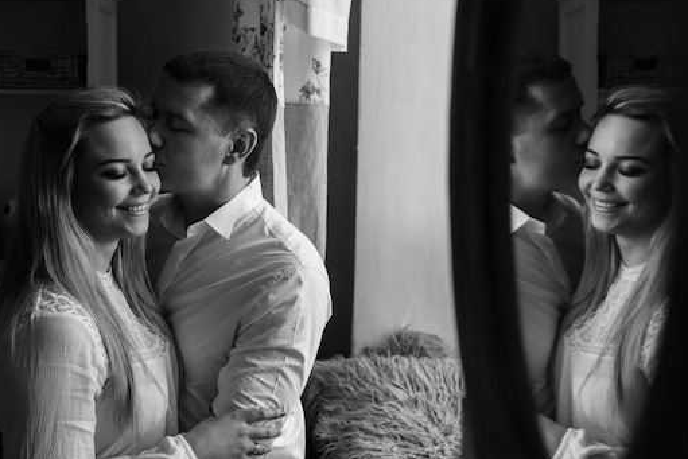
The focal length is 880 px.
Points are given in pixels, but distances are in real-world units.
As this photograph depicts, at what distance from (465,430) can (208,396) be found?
2.60 ft

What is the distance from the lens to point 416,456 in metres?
1.65

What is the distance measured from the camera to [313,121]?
80.1 inches

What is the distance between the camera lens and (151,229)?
52.2 inches

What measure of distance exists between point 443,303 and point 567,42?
2041 millimetres

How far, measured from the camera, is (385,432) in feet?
5.61

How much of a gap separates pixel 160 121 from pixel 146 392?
1.41ft

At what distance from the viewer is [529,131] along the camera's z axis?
288 millimetres

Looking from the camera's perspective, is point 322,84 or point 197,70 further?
point 322,84

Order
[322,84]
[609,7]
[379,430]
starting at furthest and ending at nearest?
[322,84] → [379,430] → [609,7]

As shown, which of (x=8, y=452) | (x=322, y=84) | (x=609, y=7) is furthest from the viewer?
(x=322, y=84)

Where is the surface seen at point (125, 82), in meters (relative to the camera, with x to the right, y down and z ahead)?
(-0.62, -0.42, 2.51)

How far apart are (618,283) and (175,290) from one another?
3.69ft

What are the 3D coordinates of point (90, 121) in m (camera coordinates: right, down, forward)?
(-0.35, -0.15, 1.23)

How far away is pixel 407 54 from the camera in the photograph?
225 centimetres

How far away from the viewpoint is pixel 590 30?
0.95ft

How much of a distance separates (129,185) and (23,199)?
0.47 feet

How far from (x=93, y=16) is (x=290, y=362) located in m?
1.25

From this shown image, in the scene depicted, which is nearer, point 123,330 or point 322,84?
point 123,330

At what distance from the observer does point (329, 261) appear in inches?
97.9

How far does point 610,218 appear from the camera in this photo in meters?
0.25

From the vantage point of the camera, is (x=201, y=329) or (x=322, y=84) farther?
(x=322, y=84)

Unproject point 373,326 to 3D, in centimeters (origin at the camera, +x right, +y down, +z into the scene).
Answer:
(8, 25, 229)
